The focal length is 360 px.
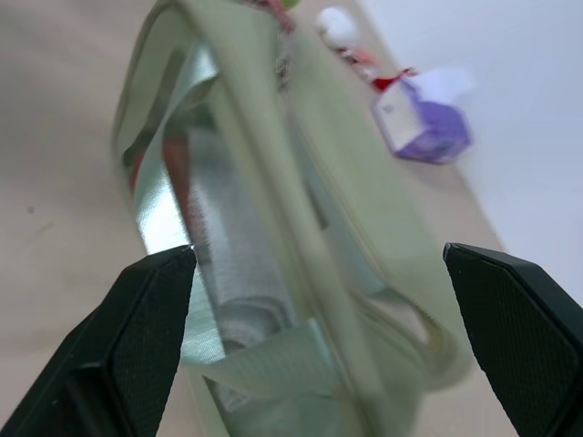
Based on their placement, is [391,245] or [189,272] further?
[391,245]

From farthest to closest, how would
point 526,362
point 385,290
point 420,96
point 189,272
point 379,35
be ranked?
point 379,35, point 420,96, point 385,290, point 189,272, point 526,362

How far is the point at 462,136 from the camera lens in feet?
1.810

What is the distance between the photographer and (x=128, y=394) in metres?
0.062

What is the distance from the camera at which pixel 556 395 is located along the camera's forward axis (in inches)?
2.46

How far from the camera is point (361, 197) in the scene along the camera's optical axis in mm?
144

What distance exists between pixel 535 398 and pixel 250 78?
0.396 ft

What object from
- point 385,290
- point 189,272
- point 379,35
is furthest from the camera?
point 379,35

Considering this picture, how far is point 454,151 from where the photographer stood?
593 millimetres

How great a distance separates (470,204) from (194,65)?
21.67 inches

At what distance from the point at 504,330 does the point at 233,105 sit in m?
0.106

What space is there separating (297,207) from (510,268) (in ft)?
0.210

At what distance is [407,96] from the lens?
1.679 feet

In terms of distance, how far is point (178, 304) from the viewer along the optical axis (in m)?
0.089

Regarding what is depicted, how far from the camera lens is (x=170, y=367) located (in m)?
0.082

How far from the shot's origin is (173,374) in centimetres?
8.5

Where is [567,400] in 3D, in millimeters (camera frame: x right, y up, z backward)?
(49, -32, -62)

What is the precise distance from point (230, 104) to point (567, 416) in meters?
0.124

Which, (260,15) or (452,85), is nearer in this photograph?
(260,15)

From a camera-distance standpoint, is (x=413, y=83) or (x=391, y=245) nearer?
(x=391, y=245)

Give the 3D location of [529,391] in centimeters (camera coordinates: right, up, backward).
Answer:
(4.7, -3.3, -6.9)

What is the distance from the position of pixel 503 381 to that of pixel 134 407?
0.245ft

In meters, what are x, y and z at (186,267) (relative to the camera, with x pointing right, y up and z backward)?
(-0.027, -0.013, -0.095)
